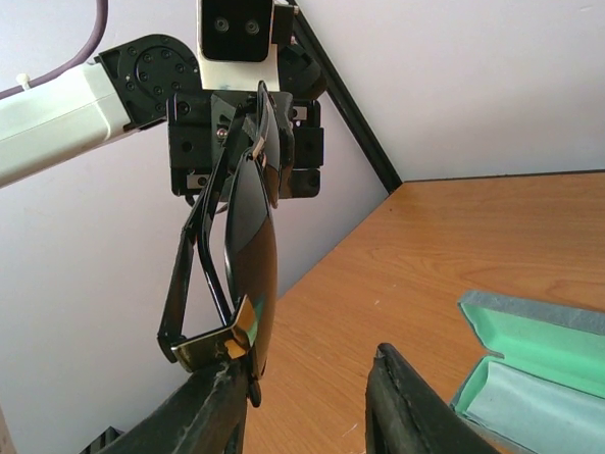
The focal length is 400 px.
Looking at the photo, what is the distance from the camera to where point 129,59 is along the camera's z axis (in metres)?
0.287

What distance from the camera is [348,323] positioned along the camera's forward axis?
543 mm

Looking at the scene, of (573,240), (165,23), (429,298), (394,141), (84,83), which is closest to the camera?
(84,83)

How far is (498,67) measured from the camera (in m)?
0.534

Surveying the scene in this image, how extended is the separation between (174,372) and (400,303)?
0.449 metres

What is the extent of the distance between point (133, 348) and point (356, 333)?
0.413m

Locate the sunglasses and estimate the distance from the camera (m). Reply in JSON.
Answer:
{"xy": [250, 235], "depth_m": 0.090}

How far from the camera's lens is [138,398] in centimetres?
70.3

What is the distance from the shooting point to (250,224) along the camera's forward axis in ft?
0.302

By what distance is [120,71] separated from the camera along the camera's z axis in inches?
11.32

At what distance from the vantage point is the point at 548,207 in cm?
49.6

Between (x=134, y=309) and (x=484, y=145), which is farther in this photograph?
(x=134, y=309)

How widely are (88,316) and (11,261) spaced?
0.142 meters

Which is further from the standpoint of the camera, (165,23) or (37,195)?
(165,23)

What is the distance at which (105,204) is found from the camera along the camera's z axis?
2.166 feet

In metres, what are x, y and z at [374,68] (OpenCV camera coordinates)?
(0.131, -0.286, 0.716)

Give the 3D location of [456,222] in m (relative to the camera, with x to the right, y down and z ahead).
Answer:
(0.228, -0.006, 0.591)

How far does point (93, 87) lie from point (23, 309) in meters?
0.494
